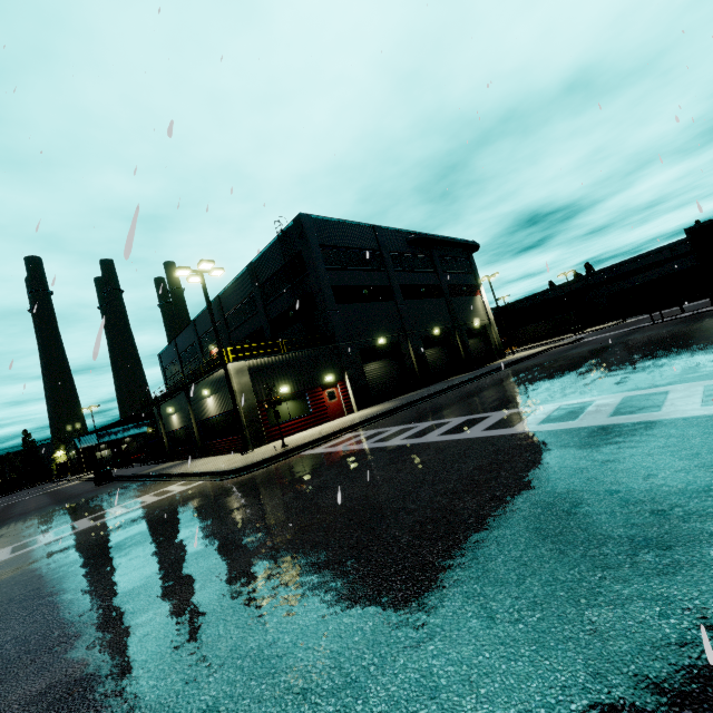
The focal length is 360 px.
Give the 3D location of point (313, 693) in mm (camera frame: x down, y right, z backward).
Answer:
(2387, -304, -2525)

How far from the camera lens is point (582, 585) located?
9.23 feet

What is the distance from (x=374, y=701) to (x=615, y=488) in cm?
354

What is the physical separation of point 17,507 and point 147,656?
141 ft

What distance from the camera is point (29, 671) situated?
392cm

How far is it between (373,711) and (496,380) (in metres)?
20.8

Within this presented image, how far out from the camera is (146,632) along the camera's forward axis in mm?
4027

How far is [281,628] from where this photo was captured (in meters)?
3.37

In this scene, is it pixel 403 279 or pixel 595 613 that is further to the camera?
pixel 403 279

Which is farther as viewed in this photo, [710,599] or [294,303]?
[294,303]

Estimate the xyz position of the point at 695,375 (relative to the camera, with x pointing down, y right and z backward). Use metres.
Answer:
(0.46, 8.01, -8.41)

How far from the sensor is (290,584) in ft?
13.7

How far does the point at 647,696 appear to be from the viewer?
1884 mm

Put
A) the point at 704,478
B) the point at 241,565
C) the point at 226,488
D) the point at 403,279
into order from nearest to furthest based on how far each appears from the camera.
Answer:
the point at 704,478
the point at 241,565
the point at 226,488
the point at 403,279

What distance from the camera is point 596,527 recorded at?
3.53 meters

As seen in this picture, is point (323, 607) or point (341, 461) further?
point (341, 461)

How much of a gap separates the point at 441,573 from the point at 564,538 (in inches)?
49.1

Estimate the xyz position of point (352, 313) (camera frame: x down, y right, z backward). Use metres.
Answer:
(-3.27, -0.30, -27.17)

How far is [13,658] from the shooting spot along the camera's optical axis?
169 inches

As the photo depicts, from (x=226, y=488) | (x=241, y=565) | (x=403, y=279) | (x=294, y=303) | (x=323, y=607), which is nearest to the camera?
(x=323, y=607)

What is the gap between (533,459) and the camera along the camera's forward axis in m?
5.97

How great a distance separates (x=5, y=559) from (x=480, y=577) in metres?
14.0

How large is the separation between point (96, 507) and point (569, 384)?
810 inches
